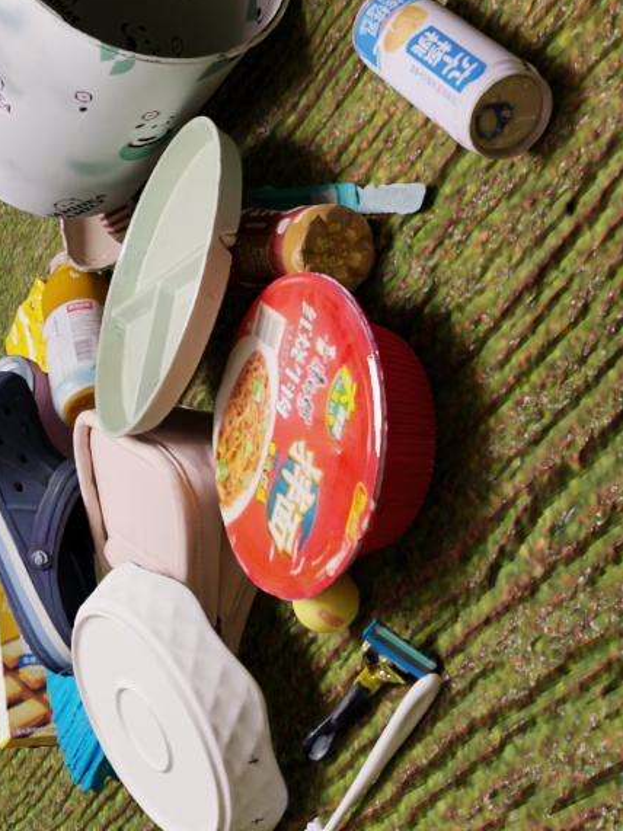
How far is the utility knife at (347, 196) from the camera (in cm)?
87.3
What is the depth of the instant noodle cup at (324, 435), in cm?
79.6
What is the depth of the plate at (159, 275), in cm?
92.0
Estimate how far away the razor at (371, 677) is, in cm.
78.7
